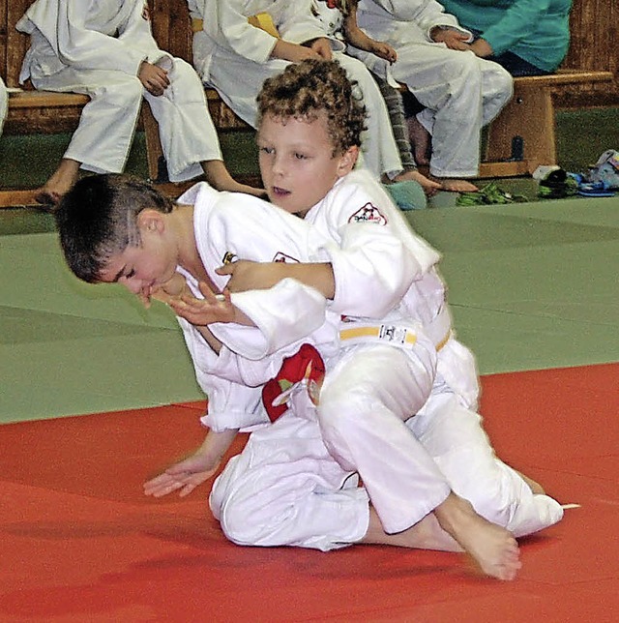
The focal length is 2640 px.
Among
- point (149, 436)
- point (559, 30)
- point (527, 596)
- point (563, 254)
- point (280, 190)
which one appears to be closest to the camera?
point (527, 596)

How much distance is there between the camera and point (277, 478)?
4.70m

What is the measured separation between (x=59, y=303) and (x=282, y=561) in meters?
4.51

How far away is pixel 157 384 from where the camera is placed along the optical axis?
6.88 meters

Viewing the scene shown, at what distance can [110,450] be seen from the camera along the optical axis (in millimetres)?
5695

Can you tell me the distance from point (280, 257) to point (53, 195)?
791 centimetres

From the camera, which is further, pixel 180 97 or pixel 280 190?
pixel 180 97

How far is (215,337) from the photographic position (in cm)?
465

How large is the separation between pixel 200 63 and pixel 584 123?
7.02 metres

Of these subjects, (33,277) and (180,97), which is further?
(180,97)

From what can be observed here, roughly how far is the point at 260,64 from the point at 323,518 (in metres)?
8.60

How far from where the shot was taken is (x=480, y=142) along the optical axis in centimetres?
1513

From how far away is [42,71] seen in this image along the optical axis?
12.7 meters

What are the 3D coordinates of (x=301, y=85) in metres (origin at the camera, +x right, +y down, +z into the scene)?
(-0.01, -0.41, 4.80)

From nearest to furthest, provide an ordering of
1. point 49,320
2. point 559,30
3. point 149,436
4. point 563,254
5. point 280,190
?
point 280,190 < point 149,436 < point 49,320 < point 563,254 < point 559,30

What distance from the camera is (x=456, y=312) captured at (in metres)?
8.41

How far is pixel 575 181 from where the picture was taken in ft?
46.7

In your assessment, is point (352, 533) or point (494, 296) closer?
point (352, 533)

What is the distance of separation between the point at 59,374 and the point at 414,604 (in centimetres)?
325

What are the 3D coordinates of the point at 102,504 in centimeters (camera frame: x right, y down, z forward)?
(-39, 37, 500)

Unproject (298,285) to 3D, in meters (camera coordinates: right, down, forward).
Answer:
(-0.02, -0.04, 4.21)

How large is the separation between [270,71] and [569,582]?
913 cm

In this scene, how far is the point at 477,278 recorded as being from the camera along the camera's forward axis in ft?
31.2
